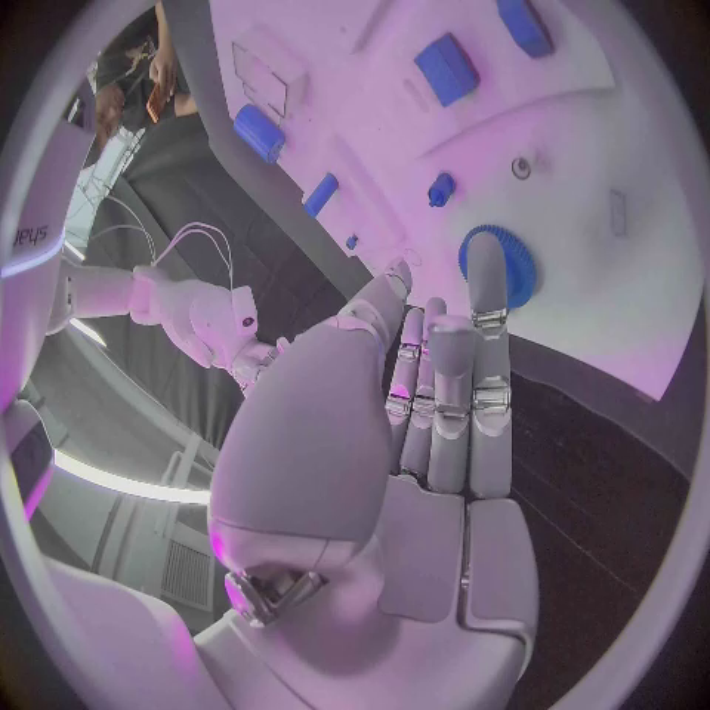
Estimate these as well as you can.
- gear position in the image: 521,268
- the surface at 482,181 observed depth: 0.087 m
